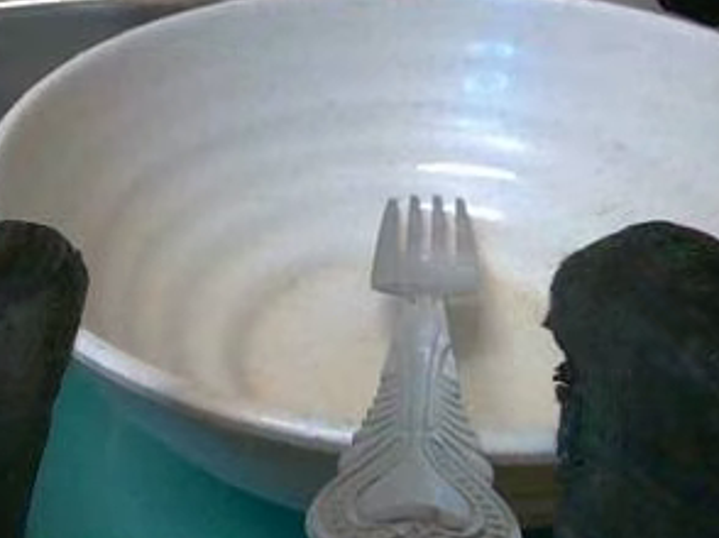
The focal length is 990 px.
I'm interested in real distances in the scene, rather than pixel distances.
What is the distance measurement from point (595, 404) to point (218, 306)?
5.68 inches

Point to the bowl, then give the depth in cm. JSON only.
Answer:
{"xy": [438, 140], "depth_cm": 25.0}

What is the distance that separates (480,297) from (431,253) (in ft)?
0.05

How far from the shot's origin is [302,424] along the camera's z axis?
13.2 cm

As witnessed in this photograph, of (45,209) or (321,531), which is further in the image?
(45,209)

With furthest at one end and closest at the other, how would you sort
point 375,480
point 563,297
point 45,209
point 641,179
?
point 641,179, point 45,209, point 375,480, point 563,297

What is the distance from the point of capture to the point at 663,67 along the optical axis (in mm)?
228

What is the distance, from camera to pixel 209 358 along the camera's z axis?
214 millimetres

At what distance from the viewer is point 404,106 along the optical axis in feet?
0.82

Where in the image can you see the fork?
(416, 380)

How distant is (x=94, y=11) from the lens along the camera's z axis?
0.50 meters

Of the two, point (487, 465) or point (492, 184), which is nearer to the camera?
point (487, 465)

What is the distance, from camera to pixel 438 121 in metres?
0.25

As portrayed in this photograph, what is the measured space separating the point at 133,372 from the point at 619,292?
0.231 feet

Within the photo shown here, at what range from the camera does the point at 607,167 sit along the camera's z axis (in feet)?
0.77

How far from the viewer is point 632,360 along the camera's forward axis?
0.09m

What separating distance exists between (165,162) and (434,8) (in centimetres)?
7.9

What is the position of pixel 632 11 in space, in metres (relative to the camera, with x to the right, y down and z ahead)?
(0.063, -0.060, 0.234)

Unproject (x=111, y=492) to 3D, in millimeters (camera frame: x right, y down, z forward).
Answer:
(-47, 42, 189)
